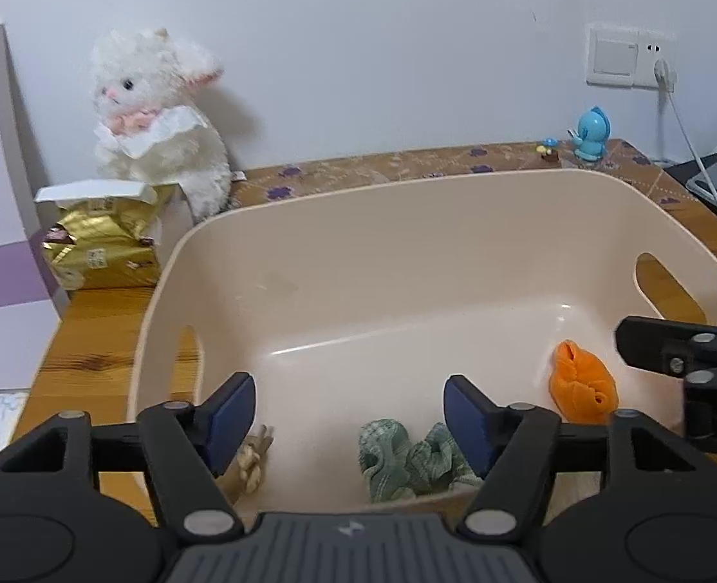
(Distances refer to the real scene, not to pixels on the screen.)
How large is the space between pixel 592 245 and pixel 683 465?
0.284 m

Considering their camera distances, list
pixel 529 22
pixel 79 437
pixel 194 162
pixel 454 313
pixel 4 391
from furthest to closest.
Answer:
pixel 4 391 → pixel 529 22 → pixel 194 162 → pixel 454 313 → pixel 79 437

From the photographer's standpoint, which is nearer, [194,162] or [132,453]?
[132,453]

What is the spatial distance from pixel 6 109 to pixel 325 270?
0.499 meters

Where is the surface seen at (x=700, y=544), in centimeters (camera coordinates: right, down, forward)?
(4.8, 3.6, 4.7)

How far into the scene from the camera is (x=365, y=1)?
0.499 meters

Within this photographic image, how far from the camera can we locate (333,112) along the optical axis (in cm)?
58.6

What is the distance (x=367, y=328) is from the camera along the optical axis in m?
0.358

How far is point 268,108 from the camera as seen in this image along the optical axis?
57.2cm

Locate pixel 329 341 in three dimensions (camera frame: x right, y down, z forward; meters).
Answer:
(-0.022, 0.037, 0.356)

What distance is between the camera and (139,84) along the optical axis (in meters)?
0.428

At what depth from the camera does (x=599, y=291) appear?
1.087 feet

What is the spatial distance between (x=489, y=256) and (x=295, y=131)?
14.24 inches

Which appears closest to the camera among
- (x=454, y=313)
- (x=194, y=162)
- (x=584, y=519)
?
(x=584, y=519)

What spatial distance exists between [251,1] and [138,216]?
290 millimetres

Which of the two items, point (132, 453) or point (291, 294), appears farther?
point (291, 294)

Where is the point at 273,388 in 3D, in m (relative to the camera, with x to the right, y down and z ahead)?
(-0.059, 0.068, 0.329)

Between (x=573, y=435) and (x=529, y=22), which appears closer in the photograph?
(x=573, y=435)

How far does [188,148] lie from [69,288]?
19.5 cm

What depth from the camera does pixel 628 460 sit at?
73mm

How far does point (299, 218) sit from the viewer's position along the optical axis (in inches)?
11.81

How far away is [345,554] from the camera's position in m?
0.056

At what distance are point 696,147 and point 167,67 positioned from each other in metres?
0.833
